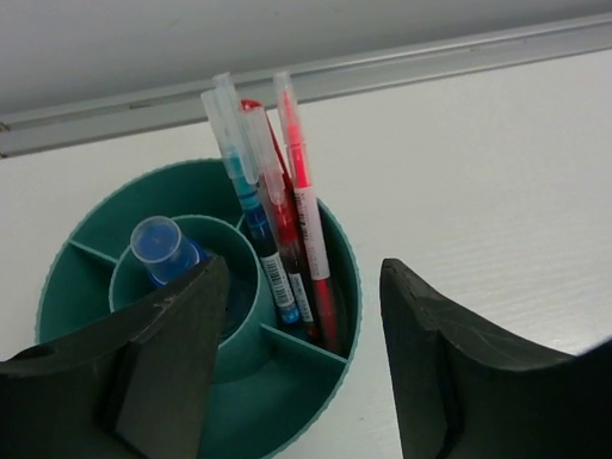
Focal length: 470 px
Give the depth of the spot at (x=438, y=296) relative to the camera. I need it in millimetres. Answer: The distance between the lens and the spot at (x=438, y=296) is 108mm.
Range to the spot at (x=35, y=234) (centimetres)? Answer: Relative to the camera, the spot at (x=35, y=234) sits at a depth of 33.3cm.
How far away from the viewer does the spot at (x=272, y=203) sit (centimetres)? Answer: The spot at (x=272, y=203) appears at a camera distance of 21.4cm.
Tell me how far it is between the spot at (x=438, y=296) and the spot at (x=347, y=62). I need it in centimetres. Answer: From the spot at (x=438, y=296) to the spot at (x=347, y=62) it is 34.0cm.
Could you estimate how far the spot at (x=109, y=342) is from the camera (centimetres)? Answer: Measured from the camera, the spot at (x=109, y=342) is 8.3cm away.
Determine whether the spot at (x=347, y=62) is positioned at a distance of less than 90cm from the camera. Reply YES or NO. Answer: YES
